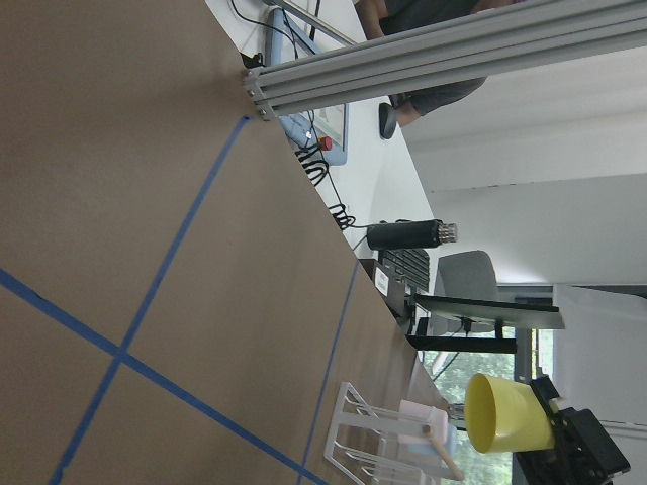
<question>Give me the depth of the spot at pixel (91, 177). Use mm. Answer in a sentence.</question>
<answer>In this image, the depth of the spot at pixel (91, 177) is roughly 428 millimeters.</answer>
<question>depth from camera for the spot at pixel (473, 284)
Use mm. Answer in a sentence.</question>
<answer>The camera is separated from the spot at pixel (473, 284) by 2173 millimeters.</answer>
<question>Distance between the spot at pixel (156, 441) and the spot at pixel (119, 277) please
Use mm. Answer in a sentence.</question>
<answer>Measured in 3D, the distance from the spot at pixel (156, 441) to the spot at pixel (119, 277) is 174 millimeters.</answer>
<question>Determine whether the spot at pixel (378, 280) or the spot at pixel (571, 227) is closer to the camera. Answer in a sentence.</question>
<answer>Weighing the spot at pixel (378, 280) against the spot at pixel (571, 227) for camera distance, the nearer is the spot at pixel (378, 280).</answer>
<question>Find the distance between the spot at pixel (156, 441) and the camera. Use mm. Answer in a sentence.</question>
<answer>The estimated depth of the spot at pixel (156, 441) from the camera is 480 millimeters.</answer>
<question>Which of these two is further from the camera: the spot at pixel (264, 434), the spot at pixel (119, 277)? Answer in a sentence.</question>
<answer>Comparing the spot at pixel (264, 434) with the spot at pixel (119, 277), the object at greater depth is the spot at pixel (264, 434).</answer>
